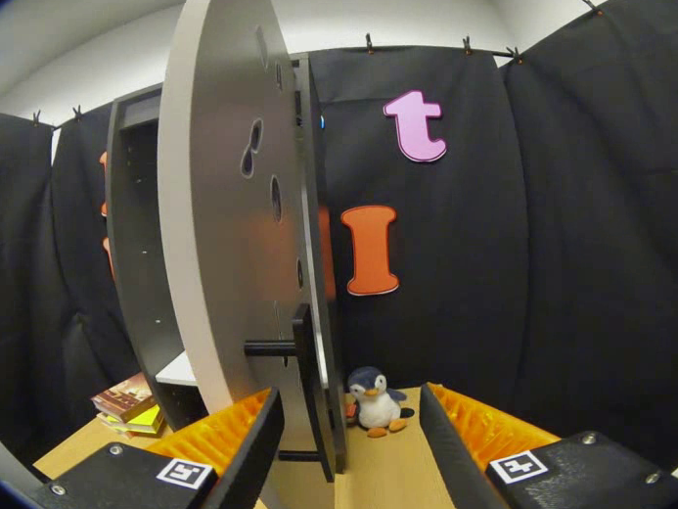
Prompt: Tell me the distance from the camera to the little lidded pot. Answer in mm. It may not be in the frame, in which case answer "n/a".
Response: n/a

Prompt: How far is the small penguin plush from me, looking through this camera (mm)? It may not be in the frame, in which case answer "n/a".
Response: 738mm

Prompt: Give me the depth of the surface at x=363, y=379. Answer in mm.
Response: 777mm

